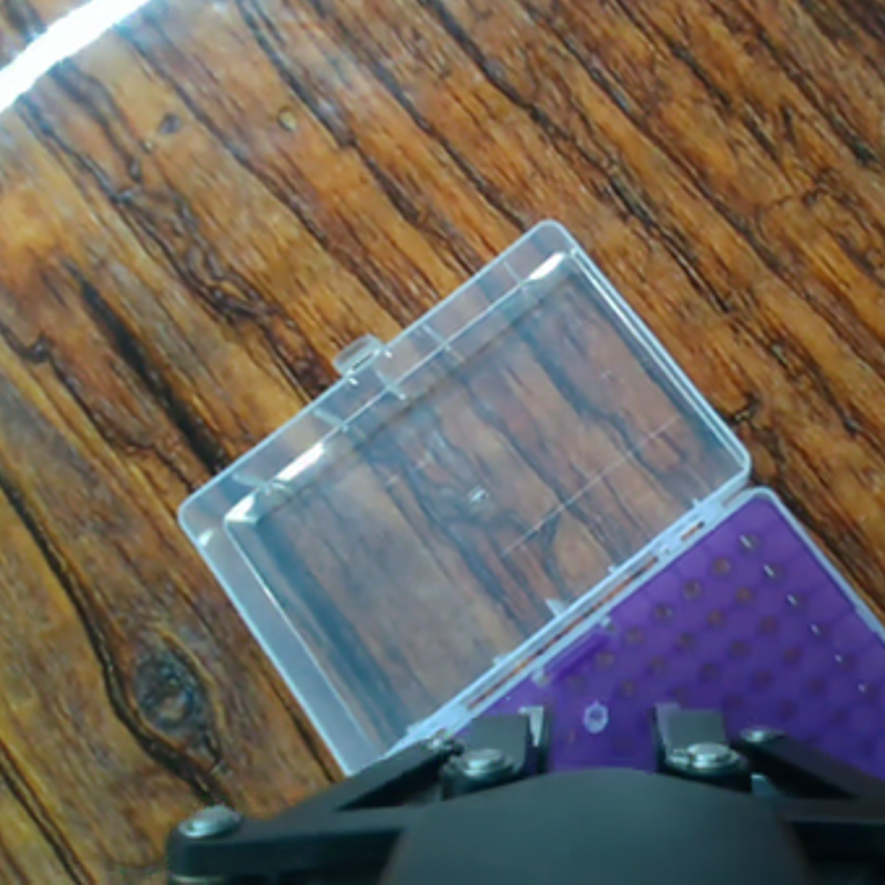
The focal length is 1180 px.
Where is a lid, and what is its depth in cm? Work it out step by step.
Location: (473, 481)
Edge pixels: (256, 633), (651, 337)
Size in pixels = √((651 − 256)² + (633 − 337)²) = 494 px
Physical size ≈ 13.5 cm
Depth = focal length × physical size ÷ size in pixels = 1180 × 13.5 ÷ 494 = 32.2 cm
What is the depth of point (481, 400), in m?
0.328
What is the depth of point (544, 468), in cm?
32.7
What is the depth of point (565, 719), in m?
0.280
